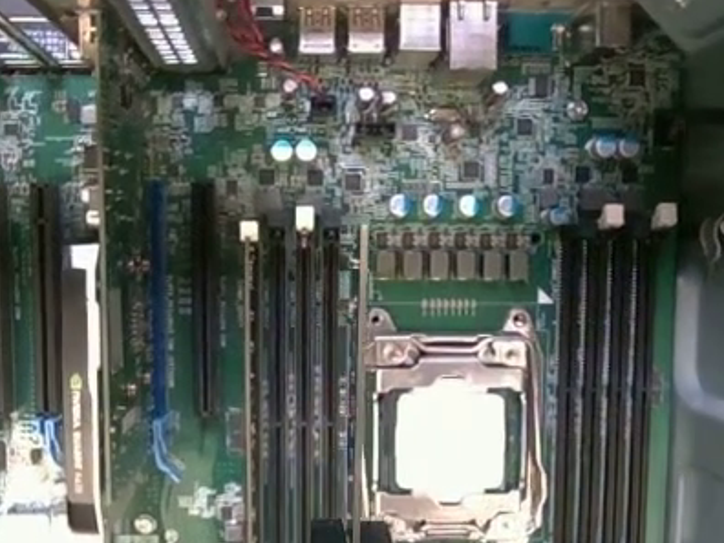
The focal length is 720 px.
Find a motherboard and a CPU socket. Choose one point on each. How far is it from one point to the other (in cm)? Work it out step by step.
Motherboard: pixel (183, 317), depth ≈ 28.4 cm
CPU socket: pixel (456, 472), depth ≈ 28.2 cm
Gap in the image plane ≈ 12.3 cm
Depth gap = 28.4 - 28.2 = 0.2 cm
Straight-line distance = sqrt(gap in the image plane^2 + depth gap^2) = sqrt(12.3^2 + 0.2^2) = 12.3 cm
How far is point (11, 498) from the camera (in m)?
0.29
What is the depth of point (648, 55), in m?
0.28
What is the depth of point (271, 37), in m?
0.27
